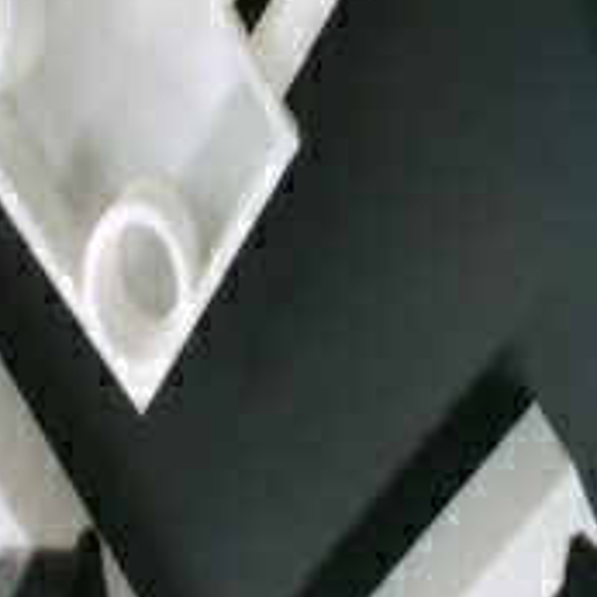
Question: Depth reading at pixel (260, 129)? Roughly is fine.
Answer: 187 mm

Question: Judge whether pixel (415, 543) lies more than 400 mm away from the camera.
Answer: no

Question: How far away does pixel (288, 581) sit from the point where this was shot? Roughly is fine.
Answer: 221 mm

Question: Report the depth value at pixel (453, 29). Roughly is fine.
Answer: 187 mm

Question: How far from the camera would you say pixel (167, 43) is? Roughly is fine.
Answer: 182 mm

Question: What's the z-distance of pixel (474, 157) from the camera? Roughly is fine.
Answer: 195 mm

